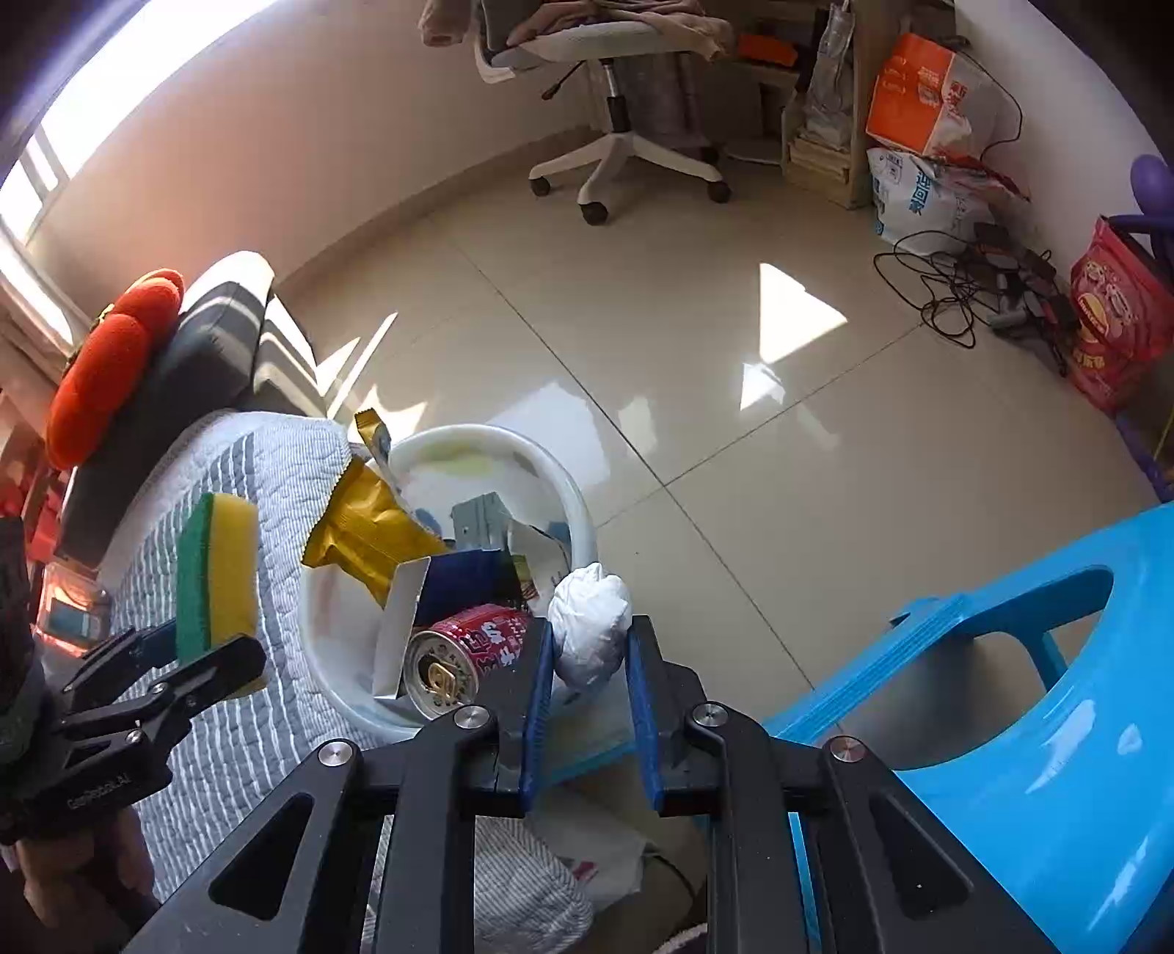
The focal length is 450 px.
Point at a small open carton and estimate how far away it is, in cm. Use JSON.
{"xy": [400, 632], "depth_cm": 21.7}
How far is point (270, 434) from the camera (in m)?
0.40
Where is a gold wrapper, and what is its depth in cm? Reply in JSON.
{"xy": [367, 528], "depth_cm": 25.0}
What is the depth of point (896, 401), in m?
0.56
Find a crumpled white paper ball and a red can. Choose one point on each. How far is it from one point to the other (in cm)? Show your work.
Crumpled white paper ball: pixel (591, 624), depth ~ 12.3 cm
Red can: pixel (463, 657), depth ~ 19.5 cm
Offset in the image plane ~ 6.8 cm
Depth offset = 19.5 - 12.3 = 7.2 cm
Total distance = sqrt(offset in the image plane**2 + depth offset**2) = sqrt(6.8**2 + 7.2**2) = 9.9 cm
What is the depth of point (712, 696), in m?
0.45
